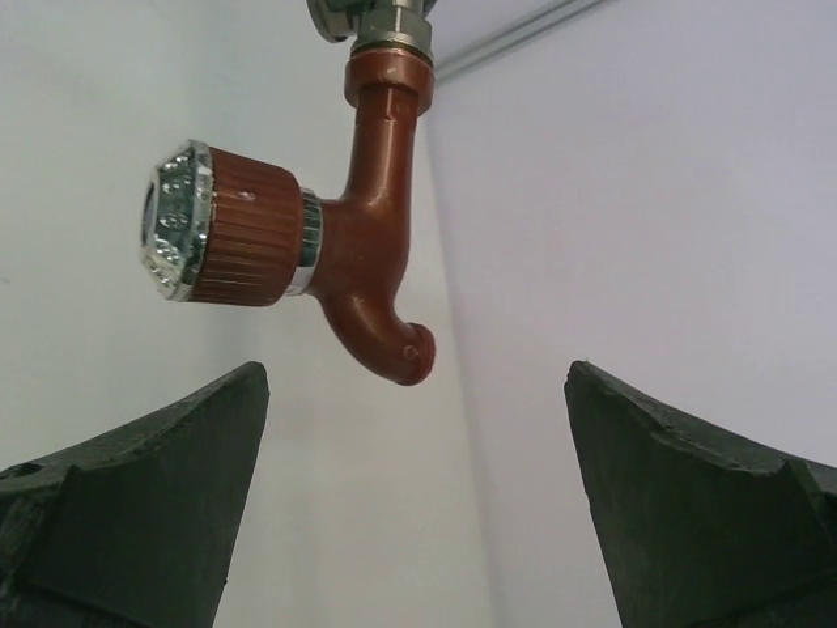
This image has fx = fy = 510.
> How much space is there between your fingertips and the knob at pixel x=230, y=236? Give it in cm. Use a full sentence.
Measured at the fingertips, my distance to the knob at pixel x=230, y=236 is 6.3 centimetres.
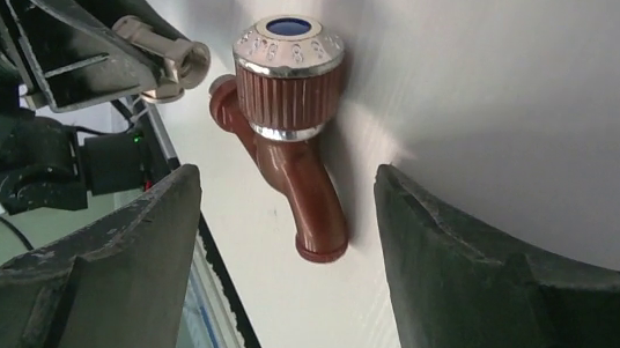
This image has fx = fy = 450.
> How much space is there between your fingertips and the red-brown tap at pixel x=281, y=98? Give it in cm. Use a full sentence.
Measured at the fingertips, my distance to the red-brown tap at pixel x=281, y=98 is 2.5 centimetres.
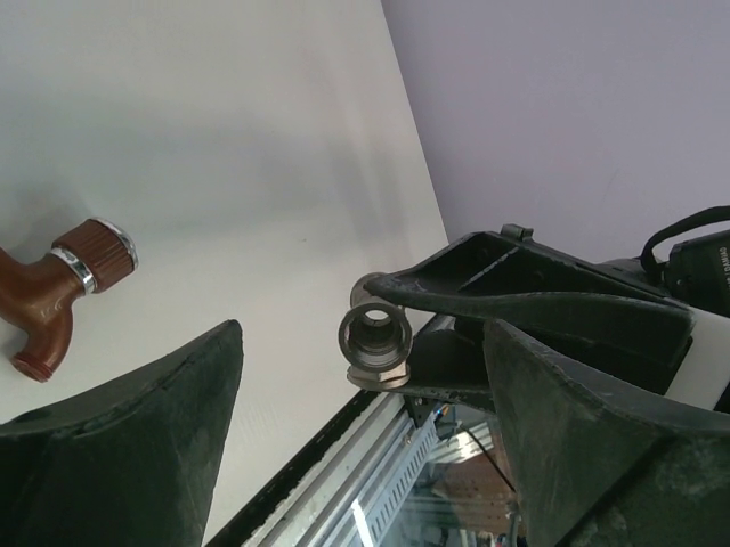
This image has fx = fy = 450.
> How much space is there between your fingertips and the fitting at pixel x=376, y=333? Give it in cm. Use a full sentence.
Measured at the fingertips, my distance to the fitting at pixel x=376, y=333 is 1.5 centimetres.
